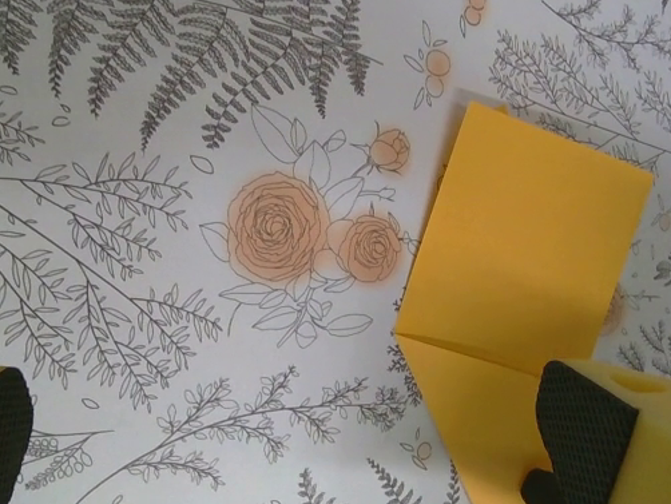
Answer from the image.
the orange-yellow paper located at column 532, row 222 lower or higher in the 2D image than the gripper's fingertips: Higher
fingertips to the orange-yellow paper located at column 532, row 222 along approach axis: 12cm
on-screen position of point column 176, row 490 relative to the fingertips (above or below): Below
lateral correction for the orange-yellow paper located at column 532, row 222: Right
